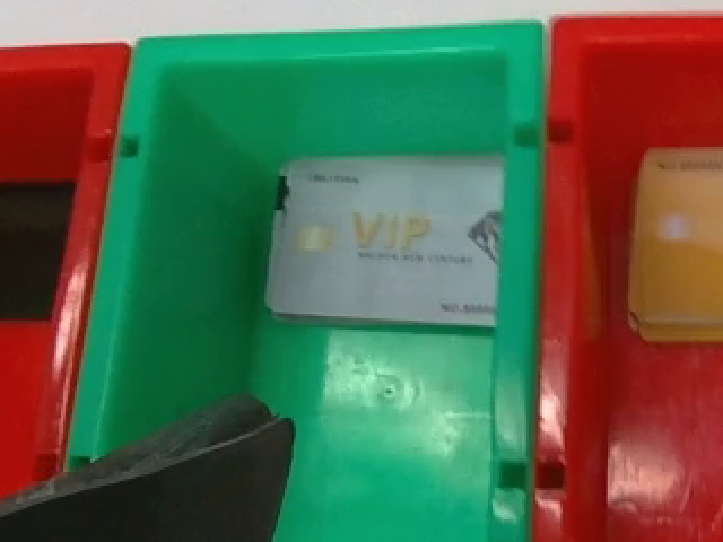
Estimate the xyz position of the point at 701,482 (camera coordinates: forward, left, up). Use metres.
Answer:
(0.282, -0.103, -0.065)

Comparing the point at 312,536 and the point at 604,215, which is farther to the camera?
the point at 312,536

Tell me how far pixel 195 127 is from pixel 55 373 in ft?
0.272

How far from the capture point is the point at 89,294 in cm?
28.6

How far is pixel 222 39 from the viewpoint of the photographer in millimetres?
294

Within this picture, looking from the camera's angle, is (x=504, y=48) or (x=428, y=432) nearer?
(x=504, y=48)

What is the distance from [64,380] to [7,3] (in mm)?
215

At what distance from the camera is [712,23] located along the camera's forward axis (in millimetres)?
243

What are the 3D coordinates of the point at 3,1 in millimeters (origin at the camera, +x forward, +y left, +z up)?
(433, 139, 108)

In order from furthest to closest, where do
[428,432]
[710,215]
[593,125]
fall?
1. [428,432]
2. [710,215]
3. [593,125]

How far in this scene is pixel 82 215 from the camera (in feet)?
0.959

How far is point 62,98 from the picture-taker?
1.072 feet

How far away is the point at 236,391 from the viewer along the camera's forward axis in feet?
1.091

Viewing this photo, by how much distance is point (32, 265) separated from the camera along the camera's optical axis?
38.5cm

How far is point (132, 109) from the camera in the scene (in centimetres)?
29.7

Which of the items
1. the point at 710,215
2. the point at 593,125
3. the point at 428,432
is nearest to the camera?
the point at 593,125

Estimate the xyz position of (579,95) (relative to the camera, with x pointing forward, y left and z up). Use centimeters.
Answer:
(25.2, -5.7, 4.6)

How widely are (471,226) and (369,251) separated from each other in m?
0.035

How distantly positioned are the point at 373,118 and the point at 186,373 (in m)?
0.095

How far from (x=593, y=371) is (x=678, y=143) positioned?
0.081m

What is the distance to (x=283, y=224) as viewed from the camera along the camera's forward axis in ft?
1.121

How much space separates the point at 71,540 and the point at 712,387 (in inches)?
9.30
